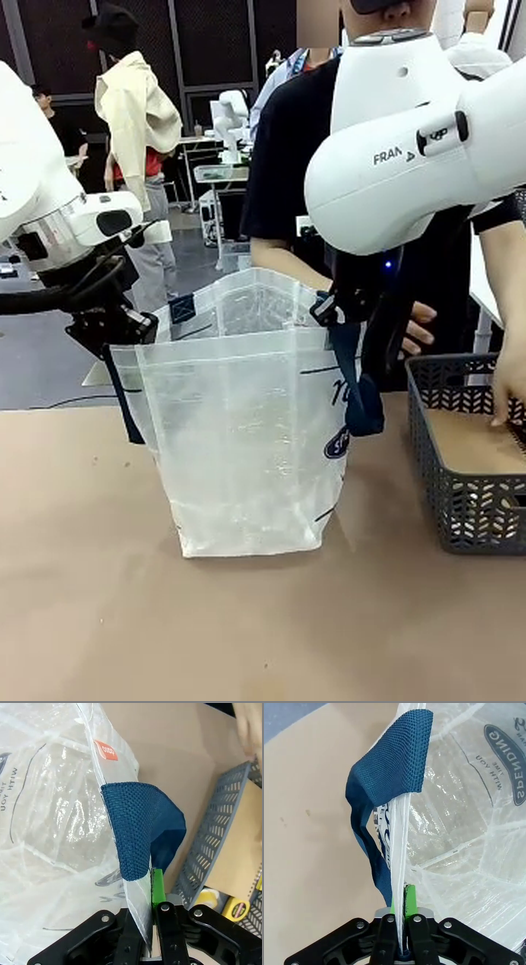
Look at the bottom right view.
The camera is separated from the navy strap near (x=389, y=768) by 103 mm.
In the real scene, the navy strap near (x=389, y=768) and point (x=328, y=719) are separated by 368 mm, point to point.
Of the two, point (x=393, y=780) and point (x=469, y=948), the one nearest the camera is point (x=469, y=948).
The distance between the lens and point (x=370, y=725) is 378 mm.
Between point (x=308, y=952) and point (x=400, y=926), the object deeper in the scene is point (x=400, y=926).
Of point (x=300, y=956) and point (x=328, y=719), the one nearer the lens is point (x=300, y=956).
In the real scene, point (x=469, y=948) and point (x=300, y=956) are separated by 80 mm, point to point.
